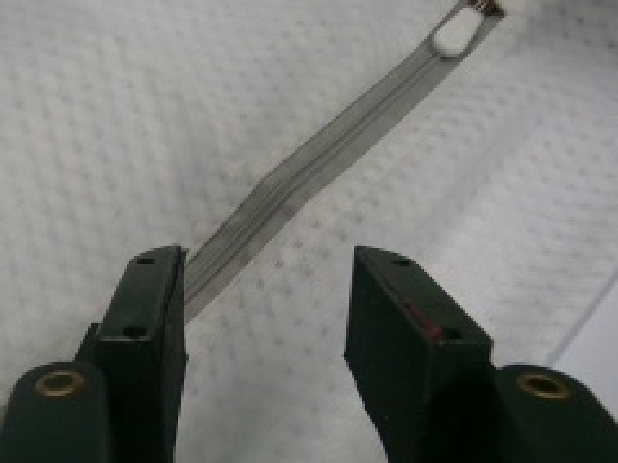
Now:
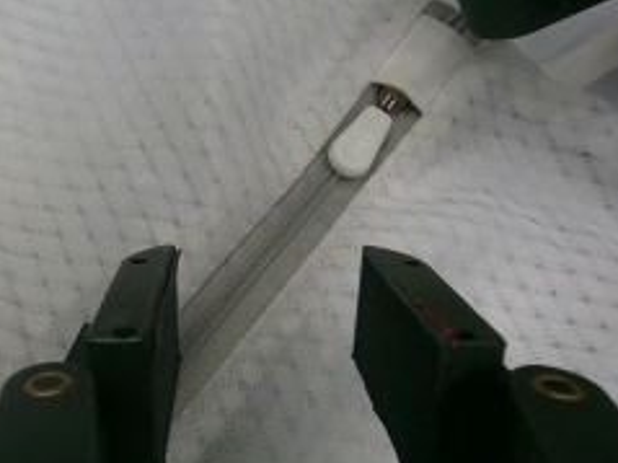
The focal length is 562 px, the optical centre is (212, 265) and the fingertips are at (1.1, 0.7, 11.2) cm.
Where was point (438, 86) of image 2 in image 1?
out of view
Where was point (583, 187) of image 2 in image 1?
out of view
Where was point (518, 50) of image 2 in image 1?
out of view
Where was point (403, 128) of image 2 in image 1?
[489, 25]
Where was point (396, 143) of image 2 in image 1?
[485, 35]
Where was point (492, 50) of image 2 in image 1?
out of view
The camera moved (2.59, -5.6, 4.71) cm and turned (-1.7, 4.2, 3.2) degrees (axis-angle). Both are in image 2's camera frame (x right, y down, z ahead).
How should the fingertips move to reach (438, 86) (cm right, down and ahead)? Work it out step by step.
Match in image 1: out of view, so can't triangulate
Depth ≈ 14.7 cm
Right of the camera = (x − centre x) × depth ÷ focal length = (438 − 212) × 14.7 ÷ 562 = 5.9 cm
Down from the camera = (y − centre y) × depth ÷ focal length = (86 − 265) × 14.7 ÷ 562 = -4.7 cm
Offset = (right, down, depth) − fingertips = (5.9, -4.7, 14.7) − (1.1, 0.7, 11.2) = (4.8, -5.4, 3.5) cm
Would the fingertips close on that exact spot? no
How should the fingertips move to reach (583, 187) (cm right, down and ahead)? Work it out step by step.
Match in image 1: out of view, so can't triangulate
Depth ≈ 14.4 cm
Right of the camera = (x − centre x) × depth ÷ focal length = (583 − 212) × 14.4 ÷ 562 = 9.5 cm
Down from the camera = (y − centre y) × depth ÷ focal length = (187 − 265) × 14.4 ÷ 562 = -2.0 cm
Offset = (right, down, depth) − fingertips = (9.5, -2.0, 14.4) − (1.1, 0.7, 11.2) = (8.4, -2.7, 3.2) cm
Would the fingertips close on that exact spot? no
